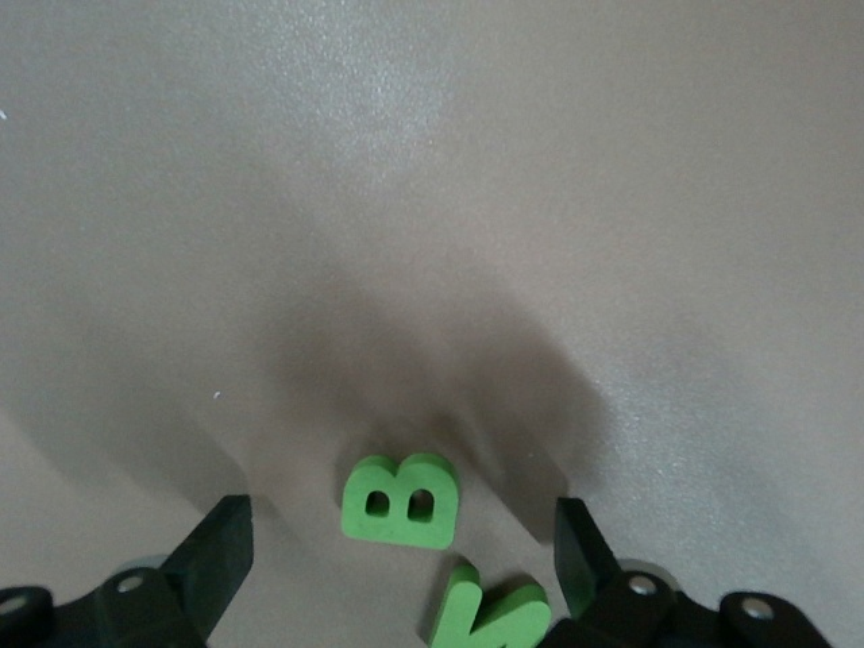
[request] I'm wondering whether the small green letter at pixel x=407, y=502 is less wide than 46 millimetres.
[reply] yes
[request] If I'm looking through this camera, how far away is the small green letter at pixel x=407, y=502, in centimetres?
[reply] It's 14.2 centimetres away.
